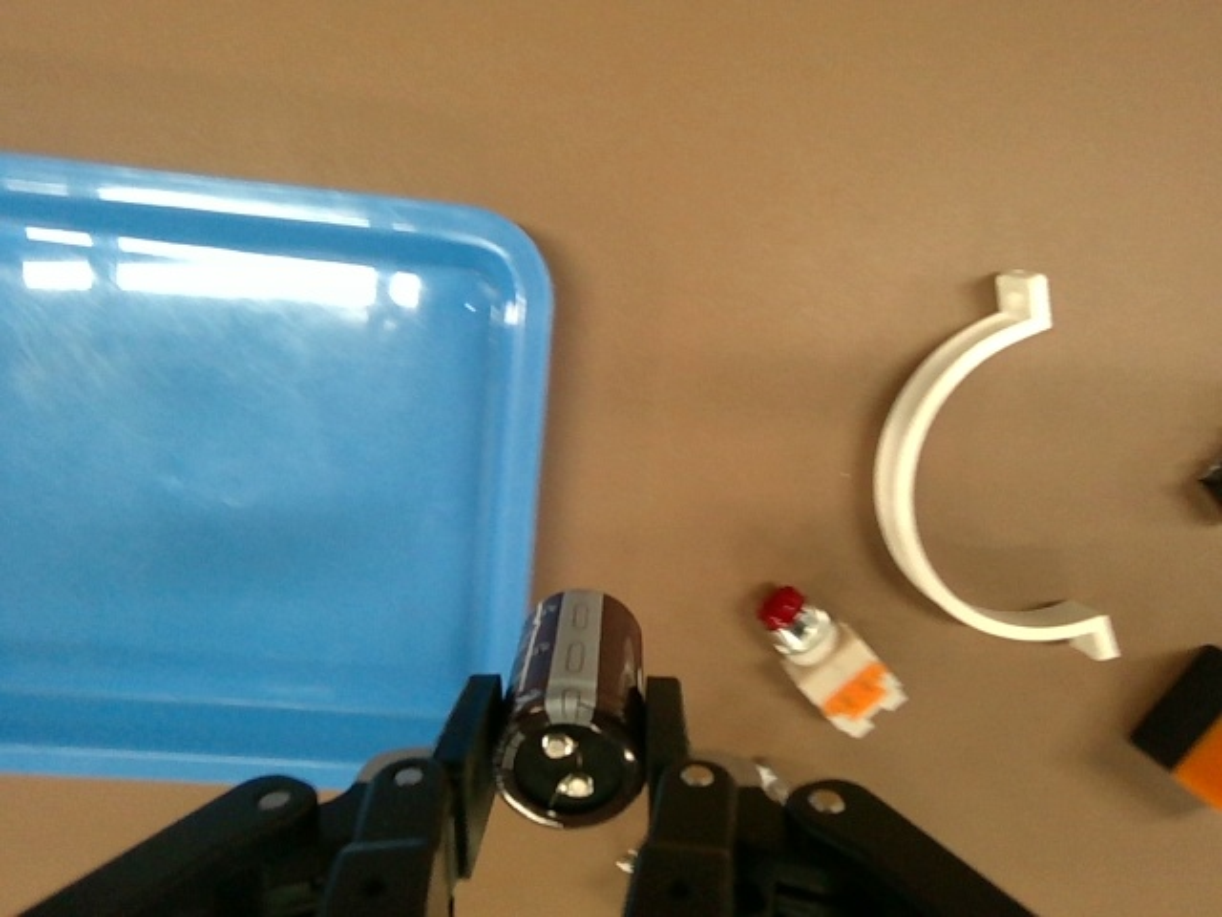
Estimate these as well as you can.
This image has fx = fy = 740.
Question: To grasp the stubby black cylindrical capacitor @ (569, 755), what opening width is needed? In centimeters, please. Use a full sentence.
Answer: The real-world width of the stubby black cylindrical capacitor @ (569, 755) is close to 2.5 cm.

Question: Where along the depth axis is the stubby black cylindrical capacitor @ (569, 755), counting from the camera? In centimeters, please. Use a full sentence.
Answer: From where the picture was taken, the stubby black cylindrical capacitor @ (569, 755) is about 13.5 cm away.

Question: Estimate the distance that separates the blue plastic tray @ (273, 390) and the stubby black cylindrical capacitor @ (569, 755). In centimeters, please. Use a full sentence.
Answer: The distance separating the blue plastic tray @ (273, 390) and the stubby black cylindrical capacitor @ (569, 755) is roughly 26.2 cm.

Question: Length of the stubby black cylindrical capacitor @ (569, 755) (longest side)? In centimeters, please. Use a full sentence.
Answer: Based on the photo, the length of the stubby black cylindrical capacitor @ (569, 755) is estimated at 5.0 cm.

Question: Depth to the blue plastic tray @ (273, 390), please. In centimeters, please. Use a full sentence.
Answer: The distance between the lens and the blue plastic tray @ (273, 390) is 33.4 cm.

